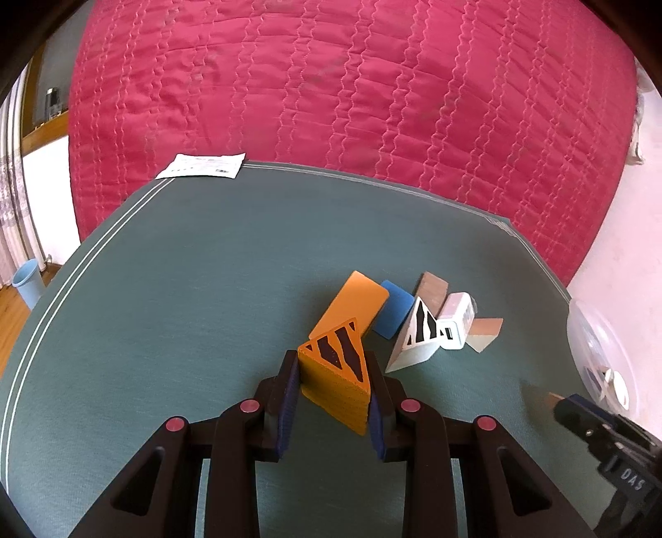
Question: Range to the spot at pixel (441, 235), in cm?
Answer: 35.0 cm

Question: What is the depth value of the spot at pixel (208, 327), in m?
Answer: 0.164 m

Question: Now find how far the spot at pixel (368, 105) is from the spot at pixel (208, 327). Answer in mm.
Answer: 457 mm

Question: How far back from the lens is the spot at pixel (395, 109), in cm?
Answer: 38.6 cm

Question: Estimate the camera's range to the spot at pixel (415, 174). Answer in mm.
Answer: 472 mm

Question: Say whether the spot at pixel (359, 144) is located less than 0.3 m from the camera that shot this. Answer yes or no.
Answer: No

